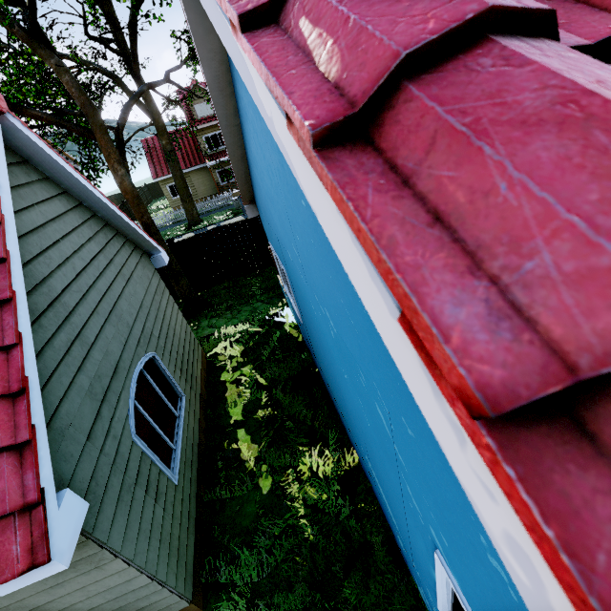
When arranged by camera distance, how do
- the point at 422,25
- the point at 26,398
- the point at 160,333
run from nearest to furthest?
the point at 422,25 < the point at 26,398 < the point at 160,333

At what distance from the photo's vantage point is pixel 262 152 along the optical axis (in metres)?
3.40

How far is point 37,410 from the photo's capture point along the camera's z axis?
8.63 feet

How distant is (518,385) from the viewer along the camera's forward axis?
0.30 meters

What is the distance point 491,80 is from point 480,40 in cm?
10

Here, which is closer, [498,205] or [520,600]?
[498,205]

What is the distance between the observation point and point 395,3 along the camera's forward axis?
1.71 feet

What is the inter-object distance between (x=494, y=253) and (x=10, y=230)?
4251mm

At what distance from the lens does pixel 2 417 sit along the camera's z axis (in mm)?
2449

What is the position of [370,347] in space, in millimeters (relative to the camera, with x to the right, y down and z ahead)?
(401, 255, 1873)

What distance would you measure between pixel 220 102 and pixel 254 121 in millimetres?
1263

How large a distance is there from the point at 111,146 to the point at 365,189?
1137 cm

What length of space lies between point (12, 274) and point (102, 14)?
27668mm

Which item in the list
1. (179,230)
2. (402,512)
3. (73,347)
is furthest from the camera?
(179,230)

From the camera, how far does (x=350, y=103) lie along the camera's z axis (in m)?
0.52

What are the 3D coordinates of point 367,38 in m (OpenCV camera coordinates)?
(0.10, -0.45, 0.52)

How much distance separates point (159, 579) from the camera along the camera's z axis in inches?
149

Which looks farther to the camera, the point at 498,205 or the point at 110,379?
the point at 110,379

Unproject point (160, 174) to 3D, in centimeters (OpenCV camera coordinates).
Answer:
(-1365, -1239, 2883)

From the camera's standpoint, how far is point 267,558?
4.72 metres

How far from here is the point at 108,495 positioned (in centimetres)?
346

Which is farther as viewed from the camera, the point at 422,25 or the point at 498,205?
the point at 422,25

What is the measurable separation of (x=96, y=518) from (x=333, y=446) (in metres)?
3.80
